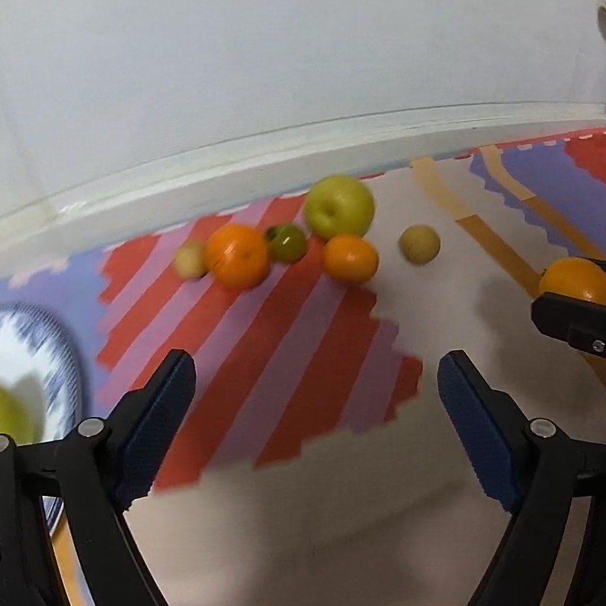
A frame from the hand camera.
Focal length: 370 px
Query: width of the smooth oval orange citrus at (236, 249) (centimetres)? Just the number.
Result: 4.0
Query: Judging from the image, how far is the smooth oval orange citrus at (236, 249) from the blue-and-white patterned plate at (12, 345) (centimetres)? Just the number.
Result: 18.3
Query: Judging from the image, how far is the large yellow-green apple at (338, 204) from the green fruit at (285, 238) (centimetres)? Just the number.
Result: 4.1
